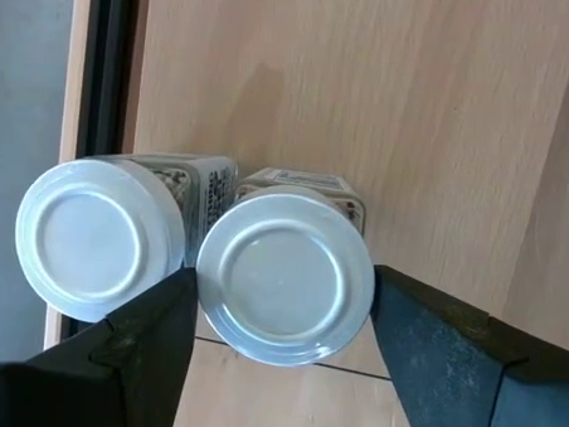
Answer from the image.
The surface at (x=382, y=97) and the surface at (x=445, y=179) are 49 mm apart.
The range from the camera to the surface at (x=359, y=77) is 195 mm.
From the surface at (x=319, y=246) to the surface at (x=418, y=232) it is 116 mm.
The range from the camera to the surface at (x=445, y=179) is 199 mm.
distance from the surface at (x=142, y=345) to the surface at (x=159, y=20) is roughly 182 mm
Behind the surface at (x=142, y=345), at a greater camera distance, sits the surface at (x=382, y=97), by 133 mm.
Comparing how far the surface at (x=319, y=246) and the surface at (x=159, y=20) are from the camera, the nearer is the surface at (x=319, y=246).
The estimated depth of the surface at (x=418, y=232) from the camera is 204 mm.
